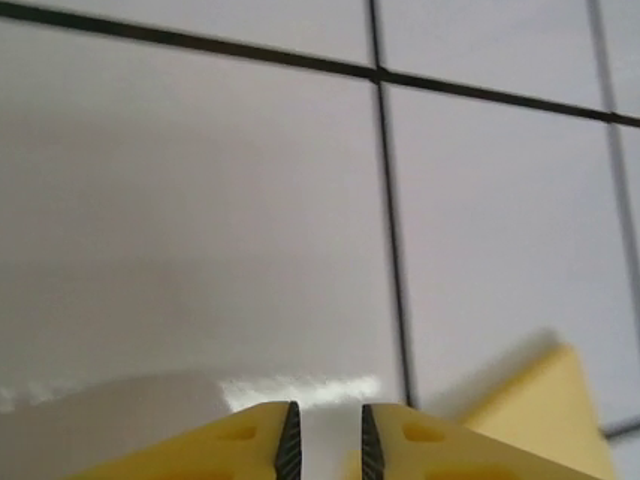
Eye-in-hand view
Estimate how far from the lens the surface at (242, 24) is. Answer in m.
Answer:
The depth is 0.129 meters.
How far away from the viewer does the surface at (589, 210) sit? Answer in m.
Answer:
Maybe 0.186 meters.
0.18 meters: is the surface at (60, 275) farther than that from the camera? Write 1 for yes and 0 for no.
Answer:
0
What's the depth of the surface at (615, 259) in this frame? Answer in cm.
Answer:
Estimated at 18.9 centimeters.
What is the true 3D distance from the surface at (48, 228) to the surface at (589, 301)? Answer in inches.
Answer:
About 6.0 inches apart.
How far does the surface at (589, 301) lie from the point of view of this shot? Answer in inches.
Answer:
That's 7.0 inches.
